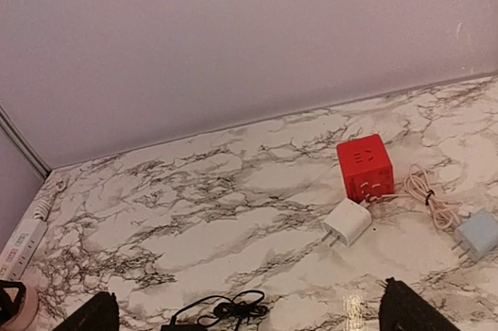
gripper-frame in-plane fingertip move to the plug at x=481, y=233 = 10 inches right and 4 inches down
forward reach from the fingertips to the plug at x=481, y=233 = 5 inches
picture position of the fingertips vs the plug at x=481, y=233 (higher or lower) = lower
